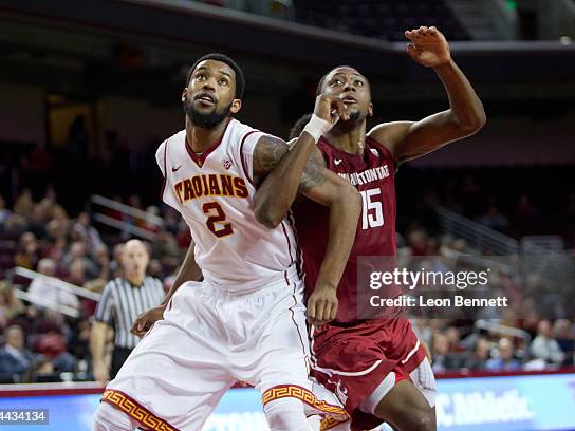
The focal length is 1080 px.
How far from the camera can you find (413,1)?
809 inches

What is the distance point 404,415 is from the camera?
456 centimetres

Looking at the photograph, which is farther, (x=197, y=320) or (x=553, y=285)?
(x=553, y=285)

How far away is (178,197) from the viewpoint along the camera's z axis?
459cm

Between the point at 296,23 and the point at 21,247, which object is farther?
the point at 296,23

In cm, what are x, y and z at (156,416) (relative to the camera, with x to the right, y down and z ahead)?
(-52, 80, 432)

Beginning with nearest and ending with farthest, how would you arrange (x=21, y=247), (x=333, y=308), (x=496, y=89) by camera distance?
1. (x=333, y=308)
2. (x=21, y=247)
3. (x=496, y=89)

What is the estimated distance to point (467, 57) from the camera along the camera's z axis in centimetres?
1922

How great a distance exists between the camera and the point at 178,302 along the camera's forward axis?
459 centimetres

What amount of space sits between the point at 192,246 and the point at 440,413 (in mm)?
3999

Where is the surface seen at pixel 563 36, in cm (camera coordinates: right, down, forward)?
(505, -328, 1974)

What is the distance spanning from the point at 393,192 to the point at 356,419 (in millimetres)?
1041

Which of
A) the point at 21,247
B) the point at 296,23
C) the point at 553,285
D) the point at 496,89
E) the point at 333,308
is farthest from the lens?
the point at 496,89

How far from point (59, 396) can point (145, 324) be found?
219 cm

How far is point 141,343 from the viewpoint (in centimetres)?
452

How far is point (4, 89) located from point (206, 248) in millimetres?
14998

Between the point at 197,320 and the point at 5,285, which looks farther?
the point at 5,285

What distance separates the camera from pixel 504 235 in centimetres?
1860

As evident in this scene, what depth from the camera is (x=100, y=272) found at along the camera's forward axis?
40.0 feet

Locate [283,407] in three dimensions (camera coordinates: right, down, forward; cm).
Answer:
(-1, 73, 413)

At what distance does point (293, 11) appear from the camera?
1798 cm

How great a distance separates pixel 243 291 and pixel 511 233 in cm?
1470

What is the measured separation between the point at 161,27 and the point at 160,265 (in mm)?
5053
